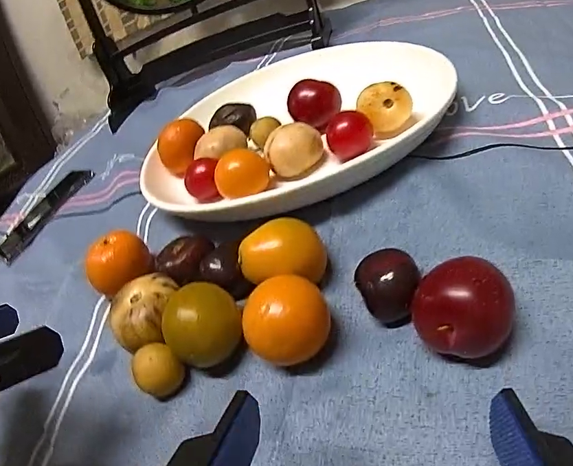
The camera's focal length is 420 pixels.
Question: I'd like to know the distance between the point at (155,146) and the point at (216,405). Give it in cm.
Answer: Roughly 25.4 centimeters in a straight line.

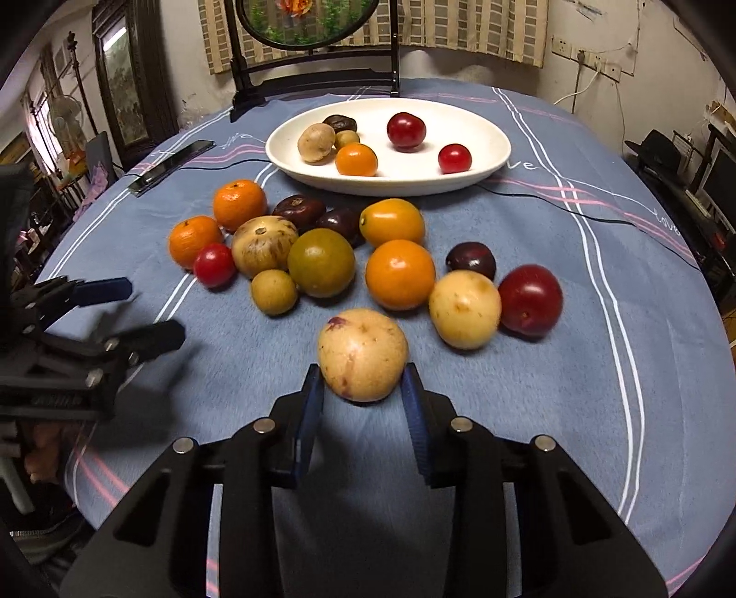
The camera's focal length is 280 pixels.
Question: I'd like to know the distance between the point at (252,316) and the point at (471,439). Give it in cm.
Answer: Roughly 13.6 centimeters in a straight line.

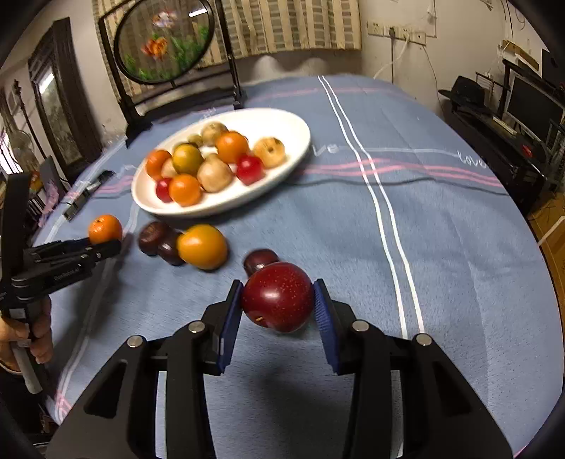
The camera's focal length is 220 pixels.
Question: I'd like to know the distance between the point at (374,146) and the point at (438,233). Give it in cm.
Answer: Roughly 14.8 centimeters in a straight line.

